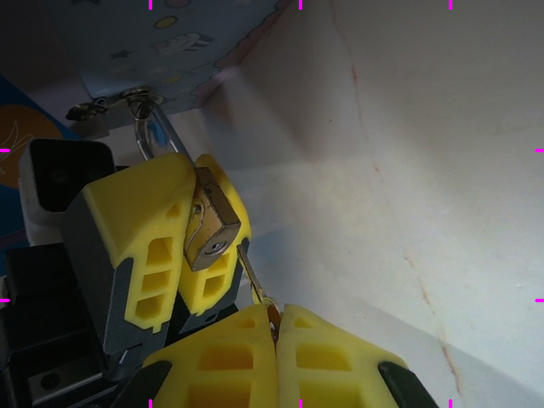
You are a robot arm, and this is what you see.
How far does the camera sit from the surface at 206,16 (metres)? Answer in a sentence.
It's roughly 0.086 meters from the lens.
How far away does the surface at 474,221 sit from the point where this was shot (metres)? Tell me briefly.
Approximately 0.063 meters.
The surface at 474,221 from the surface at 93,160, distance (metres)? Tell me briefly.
0.186 meters or so.
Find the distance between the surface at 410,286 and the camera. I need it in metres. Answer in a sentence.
I'd say 0.088 meters.
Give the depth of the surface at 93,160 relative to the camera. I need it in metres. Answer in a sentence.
I'd say 0.185 meters.
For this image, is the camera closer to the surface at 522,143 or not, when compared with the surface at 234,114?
Yep
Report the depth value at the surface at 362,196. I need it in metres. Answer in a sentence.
It's roughly 0.093 meters from the lens.
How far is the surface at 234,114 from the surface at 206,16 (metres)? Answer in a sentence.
It comes to 0.081 meters.
